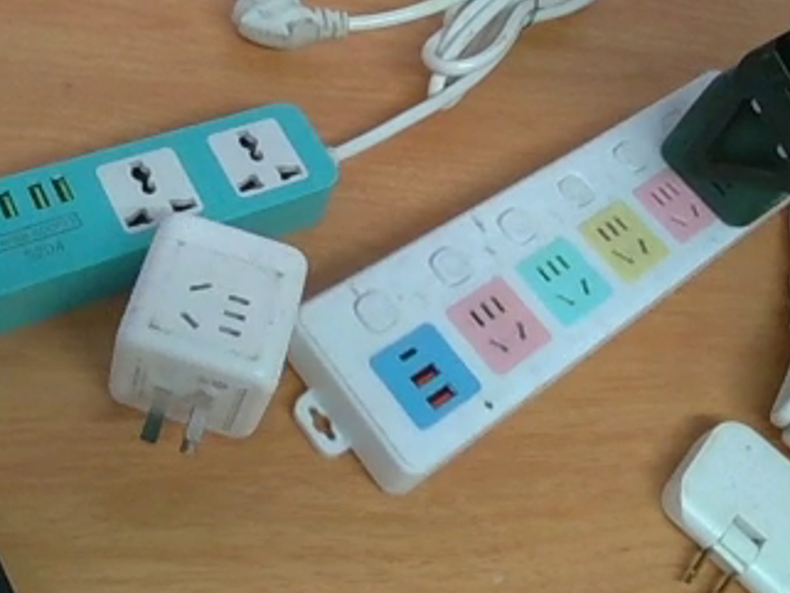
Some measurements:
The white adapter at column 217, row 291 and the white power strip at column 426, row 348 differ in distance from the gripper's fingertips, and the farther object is the white power strip.
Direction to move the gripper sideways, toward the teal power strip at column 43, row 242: left.
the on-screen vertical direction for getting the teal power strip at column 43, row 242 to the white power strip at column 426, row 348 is down
